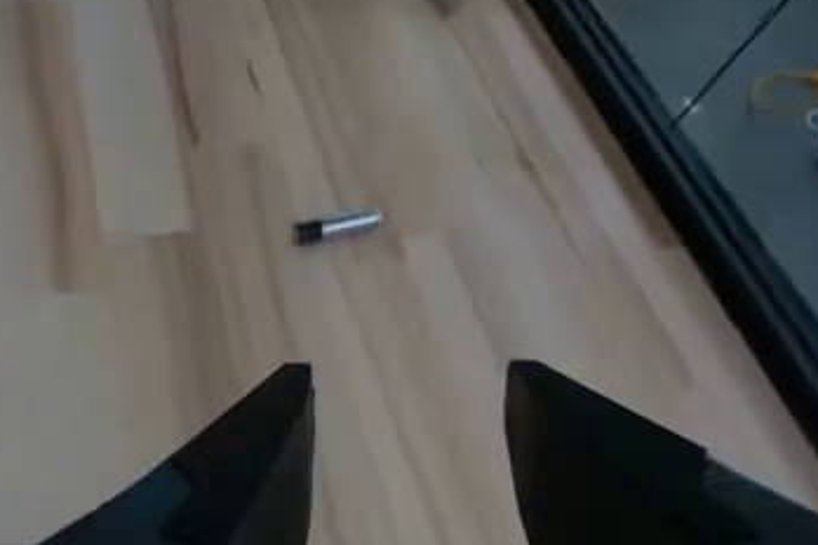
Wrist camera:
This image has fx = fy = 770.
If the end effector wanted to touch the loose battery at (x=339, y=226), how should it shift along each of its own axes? left 0.2 inches, down 2.3 inches, forward 9.9 inches
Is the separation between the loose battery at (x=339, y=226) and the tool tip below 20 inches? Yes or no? yes
